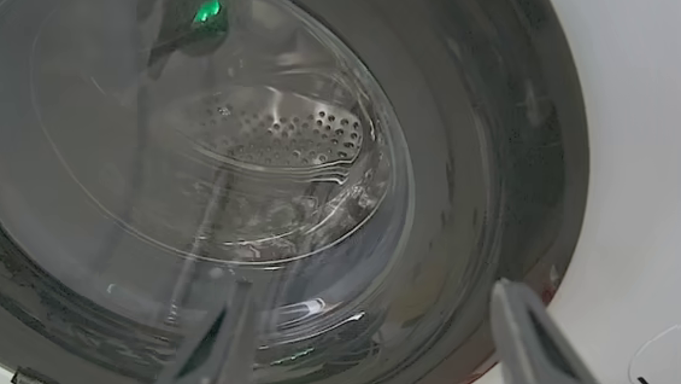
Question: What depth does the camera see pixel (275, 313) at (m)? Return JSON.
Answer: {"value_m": 0.51}

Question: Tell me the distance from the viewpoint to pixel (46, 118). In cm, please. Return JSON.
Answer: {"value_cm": 44}

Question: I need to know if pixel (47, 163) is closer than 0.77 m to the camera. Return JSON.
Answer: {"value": true}

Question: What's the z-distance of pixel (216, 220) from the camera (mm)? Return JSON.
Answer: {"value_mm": 505}

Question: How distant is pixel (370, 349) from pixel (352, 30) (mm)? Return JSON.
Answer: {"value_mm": 253}

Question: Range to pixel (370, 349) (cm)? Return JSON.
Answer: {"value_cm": 47}

